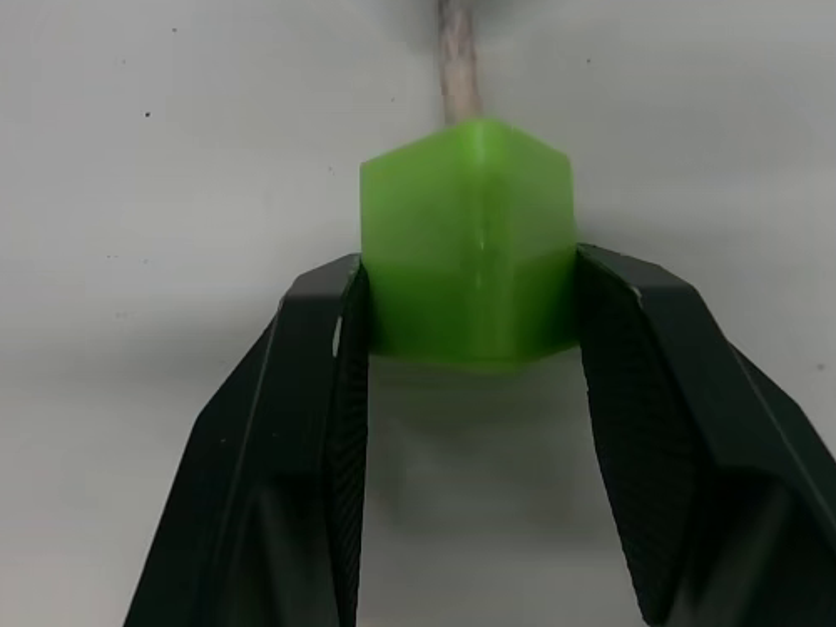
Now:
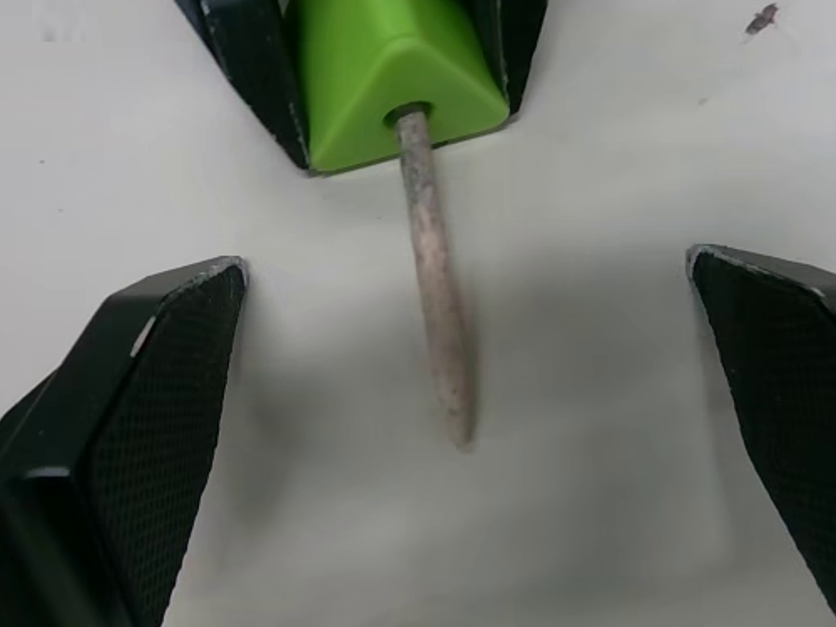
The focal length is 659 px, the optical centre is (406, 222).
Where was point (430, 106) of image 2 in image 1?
moved
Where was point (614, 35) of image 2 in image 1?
[738, 267]
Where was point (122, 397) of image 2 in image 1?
on the gripper
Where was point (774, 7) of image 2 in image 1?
out of view
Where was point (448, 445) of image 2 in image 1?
out of view
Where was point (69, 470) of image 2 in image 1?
on the gripper
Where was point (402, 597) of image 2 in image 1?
out of view
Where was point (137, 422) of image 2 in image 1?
on the gripper
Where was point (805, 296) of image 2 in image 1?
on the gripper
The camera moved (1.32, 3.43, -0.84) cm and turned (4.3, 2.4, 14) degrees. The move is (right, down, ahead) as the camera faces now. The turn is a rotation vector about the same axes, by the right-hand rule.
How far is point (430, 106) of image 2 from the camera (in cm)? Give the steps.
Same point in image 1: it moved, so can't triangulate
Depth by eye ≈ 9.7 cm
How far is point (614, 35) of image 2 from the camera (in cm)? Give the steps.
Same point in image 1: (738, 267)
Lens distortion: small
Without the rotation = (738, 267) rotated by (-4.3, -2.4, -14) degrees = (712, 238)
Disparity in y = 238 - 35 = 203 px
Pixels from centre = 238 - 222 = 16 px
Depth = (focal length * move down - pixels from centre * move ahead) / disparity = (659 * 3.43 - 16 * (-0.84)) / 203 = (2260.37 - (-13.44)) / 203 = 2273.81 / 203 = 11.2 cm
